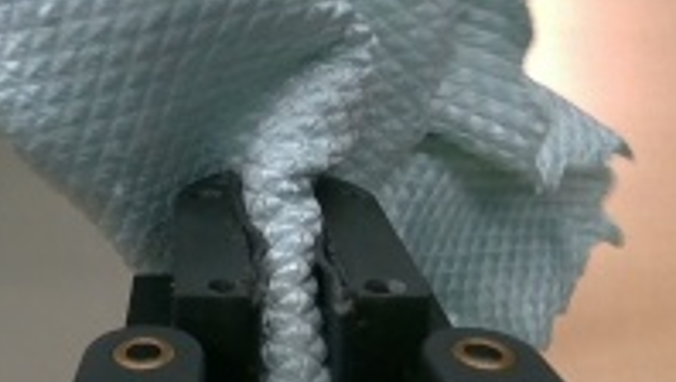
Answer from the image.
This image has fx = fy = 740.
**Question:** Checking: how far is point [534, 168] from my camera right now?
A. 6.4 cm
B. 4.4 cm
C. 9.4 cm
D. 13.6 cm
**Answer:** D

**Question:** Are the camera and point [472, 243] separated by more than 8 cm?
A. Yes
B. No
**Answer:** A

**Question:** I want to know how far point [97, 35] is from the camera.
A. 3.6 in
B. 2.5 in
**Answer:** A

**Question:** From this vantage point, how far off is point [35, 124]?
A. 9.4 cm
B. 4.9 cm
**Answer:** A

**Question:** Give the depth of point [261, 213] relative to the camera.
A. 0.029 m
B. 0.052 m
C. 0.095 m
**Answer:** C

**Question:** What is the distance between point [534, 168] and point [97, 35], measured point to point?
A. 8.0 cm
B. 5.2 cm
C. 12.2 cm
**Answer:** A

